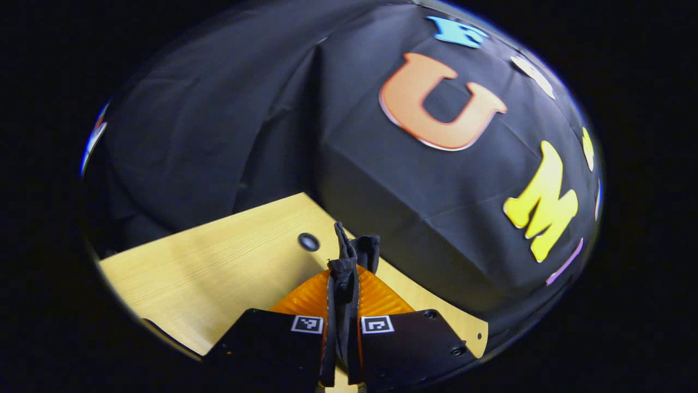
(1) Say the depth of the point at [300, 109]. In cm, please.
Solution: 48.0 cm.
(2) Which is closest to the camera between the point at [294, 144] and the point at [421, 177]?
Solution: The point at [421, 177].
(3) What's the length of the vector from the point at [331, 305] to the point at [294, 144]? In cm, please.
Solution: 57.3 cm.
